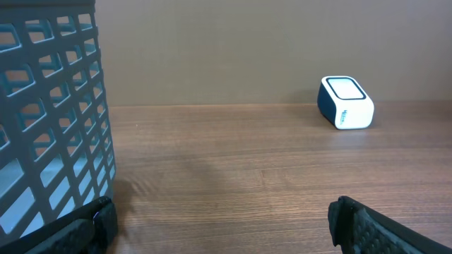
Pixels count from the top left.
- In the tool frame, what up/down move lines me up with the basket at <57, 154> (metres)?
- Go 0.023 metres down.
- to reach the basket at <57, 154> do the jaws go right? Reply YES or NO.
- NO
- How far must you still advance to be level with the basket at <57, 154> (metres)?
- The basket at <57, 154>: 0.076 metres.
